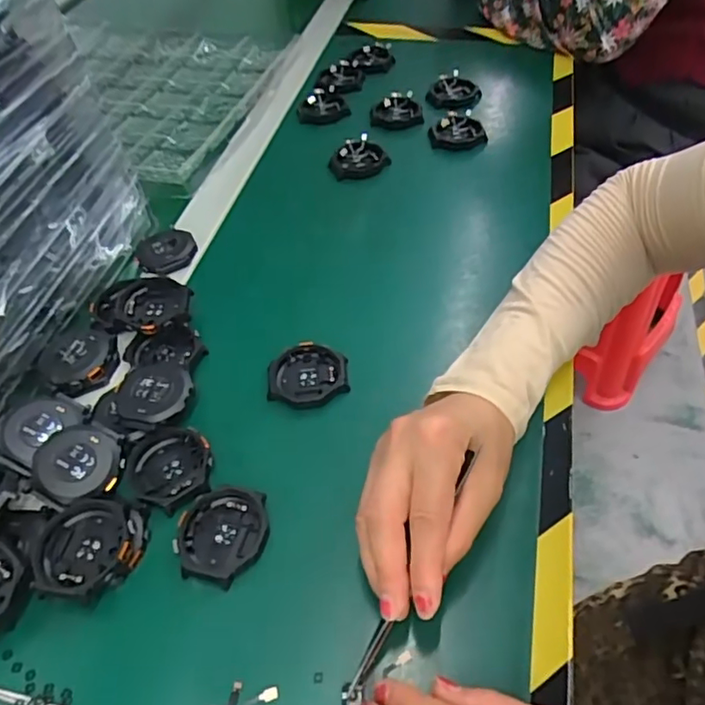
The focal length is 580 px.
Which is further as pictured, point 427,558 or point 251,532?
point 251,532

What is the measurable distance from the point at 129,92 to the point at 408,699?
73.4 cm

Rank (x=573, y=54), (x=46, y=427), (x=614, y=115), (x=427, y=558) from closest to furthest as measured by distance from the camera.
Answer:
1. (x=427, y=558)
2. (x=46, y=427)
3. (x=573, y=54)
4. (x=614, y=115)

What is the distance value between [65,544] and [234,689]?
12.4 centimetres

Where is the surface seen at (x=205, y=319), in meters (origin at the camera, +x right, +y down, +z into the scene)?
(-0.152, -0.035, 0.605)

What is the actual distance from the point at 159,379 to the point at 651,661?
0.407m

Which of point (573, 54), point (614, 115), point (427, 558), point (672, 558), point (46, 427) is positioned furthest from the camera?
point (672, 558)

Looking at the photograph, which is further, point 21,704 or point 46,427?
point 46,427

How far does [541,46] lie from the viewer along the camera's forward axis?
0.705m

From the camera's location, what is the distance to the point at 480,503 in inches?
11.07

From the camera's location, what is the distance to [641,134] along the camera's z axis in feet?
2.668

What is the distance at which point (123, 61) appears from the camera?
0.787 m

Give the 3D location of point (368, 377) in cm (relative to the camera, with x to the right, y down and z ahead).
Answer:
(2.4, 3.6, 82.6)

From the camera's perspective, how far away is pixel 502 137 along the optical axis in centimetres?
68.9

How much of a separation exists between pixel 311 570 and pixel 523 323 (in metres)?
0.190

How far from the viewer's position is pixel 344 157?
56.6 centimetres

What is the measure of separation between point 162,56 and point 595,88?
58.8cm

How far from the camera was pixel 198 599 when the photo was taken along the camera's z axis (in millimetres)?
314

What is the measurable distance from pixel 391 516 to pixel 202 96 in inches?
24.29

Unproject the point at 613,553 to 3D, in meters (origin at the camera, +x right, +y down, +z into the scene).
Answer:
(0.483, 0.372, 1.056)

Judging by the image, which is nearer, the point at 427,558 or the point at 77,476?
the point at 427,558

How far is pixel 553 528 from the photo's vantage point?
31.8cm

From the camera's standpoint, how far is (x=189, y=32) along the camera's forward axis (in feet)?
2.740
